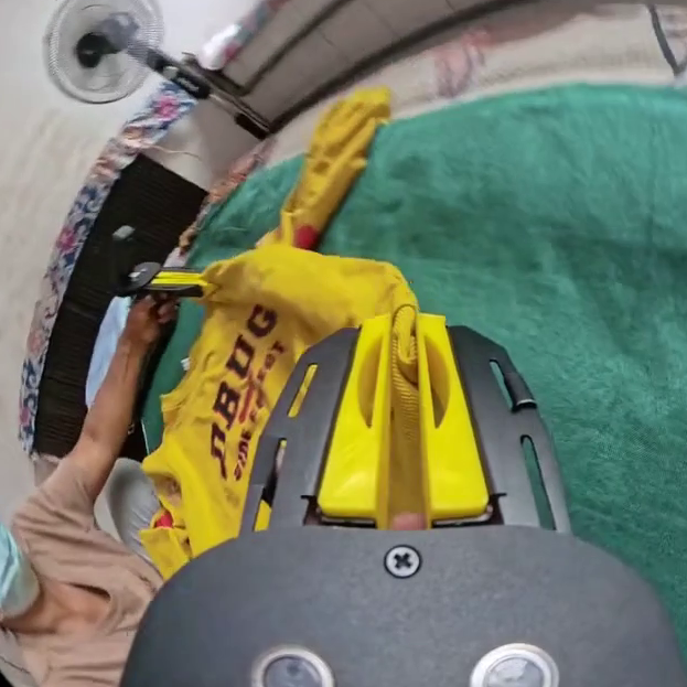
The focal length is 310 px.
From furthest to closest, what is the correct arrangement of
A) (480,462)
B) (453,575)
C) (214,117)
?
(214,117)
(480,462)
(453,575)

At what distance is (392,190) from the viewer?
380 millimetres

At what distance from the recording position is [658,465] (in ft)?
0.391

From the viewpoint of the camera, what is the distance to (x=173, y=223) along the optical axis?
1600mm

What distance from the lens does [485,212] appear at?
265 millimetres

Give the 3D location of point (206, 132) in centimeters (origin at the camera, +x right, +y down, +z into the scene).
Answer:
(-88.6, -121.6, 156.2)

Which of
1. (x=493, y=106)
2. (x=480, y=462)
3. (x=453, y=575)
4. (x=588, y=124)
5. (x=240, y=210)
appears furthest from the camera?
(x=240, y=210)

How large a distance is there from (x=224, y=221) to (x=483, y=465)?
3.727 ft

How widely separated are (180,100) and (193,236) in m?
0.911

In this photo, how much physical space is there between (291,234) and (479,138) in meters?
0.320

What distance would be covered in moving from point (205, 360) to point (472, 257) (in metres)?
0.582

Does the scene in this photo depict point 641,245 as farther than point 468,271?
No

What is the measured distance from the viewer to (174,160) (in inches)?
59.68

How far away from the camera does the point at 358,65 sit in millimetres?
1129

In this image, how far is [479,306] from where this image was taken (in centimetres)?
25.5

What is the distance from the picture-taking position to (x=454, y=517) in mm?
59

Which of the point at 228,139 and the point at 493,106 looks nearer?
the point at 493,106

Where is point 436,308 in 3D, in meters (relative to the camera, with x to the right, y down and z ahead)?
(0.088, -0.034, 0.289)

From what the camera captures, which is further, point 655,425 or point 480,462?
point 655,425

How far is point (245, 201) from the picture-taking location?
2.891 feet

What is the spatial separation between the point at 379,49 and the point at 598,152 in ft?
4.657

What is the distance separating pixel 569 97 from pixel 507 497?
0.381m

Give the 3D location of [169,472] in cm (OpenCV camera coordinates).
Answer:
(-37.1, 26.3, 58.2)
